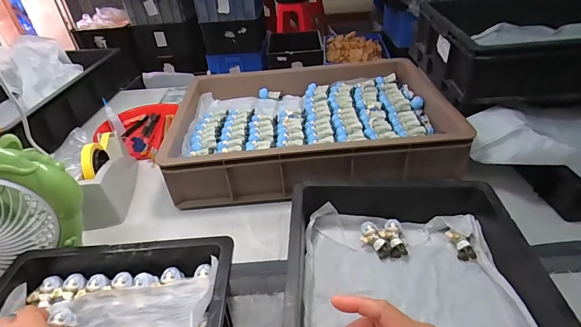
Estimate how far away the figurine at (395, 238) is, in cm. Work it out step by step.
Endpoints: (388, 219), (398, 258)
Real span ≈ 6.4 cm
Span in pixels = √((398 - 388)² + (258 - 219)²) = 40 px
Focal length ≈ 340 px
Depth = focal length · real span / span in pixels = 340 · 6.4 / 40 = 54.4 cm
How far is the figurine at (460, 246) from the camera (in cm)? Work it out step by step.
Endpoints: (450, 228), (467, 260)
Real span ≈ 5.7 cm
Span in pixels = √((467 - 450)² + (260 - 228)²) = 36 px
Depth = focal length · real span / span in pixels = 340 · 5.7 / 36 = 53.8 cm
